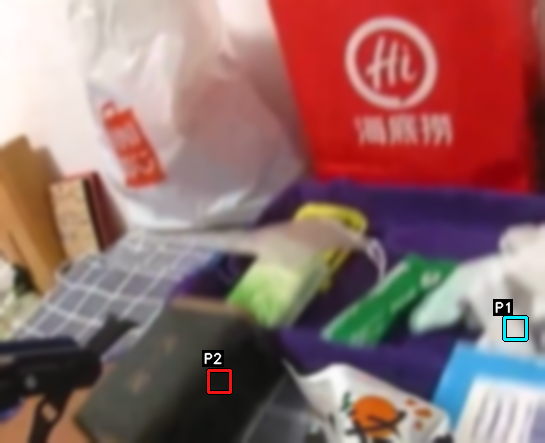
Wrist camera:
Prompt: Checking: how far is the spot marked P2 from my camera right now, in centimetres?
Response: I'd estimate 28.2 centimeters.

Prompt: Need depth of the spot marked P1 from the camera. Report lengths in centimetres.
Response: The spot marked P1 sits about 22.8 centimeters away.

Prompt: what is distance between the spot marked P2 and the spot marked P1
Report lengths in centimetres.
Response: Somewhere around 17.4 centimeters.

